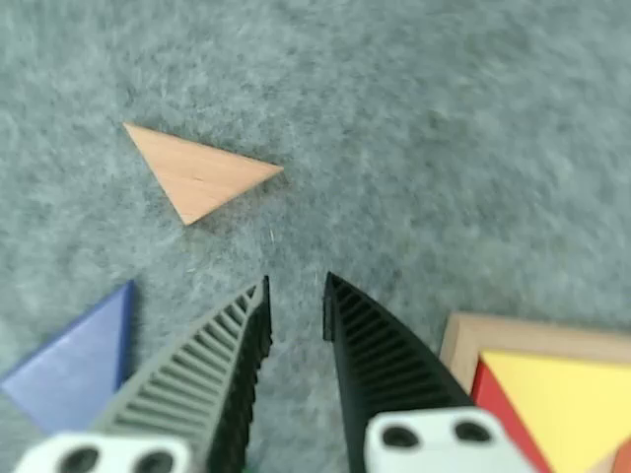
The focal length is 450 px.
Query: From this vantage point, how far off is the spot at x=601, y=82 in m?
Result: 0.148 m
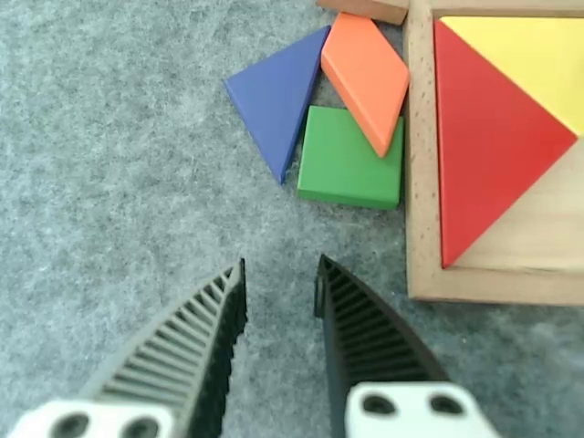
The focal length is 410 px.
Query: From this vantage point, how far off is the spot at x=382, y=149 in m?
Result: 0.138 m
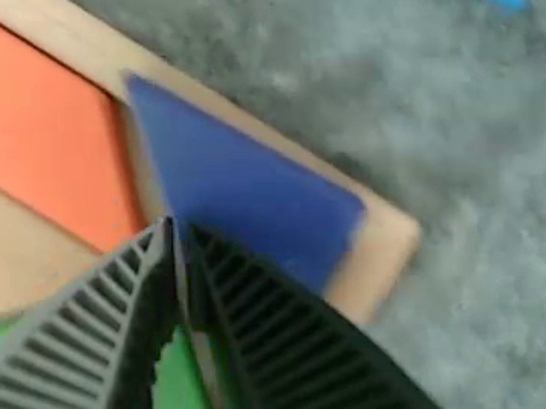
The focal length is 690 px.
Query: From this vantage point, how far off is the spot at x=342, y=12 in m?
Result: 0.123 m
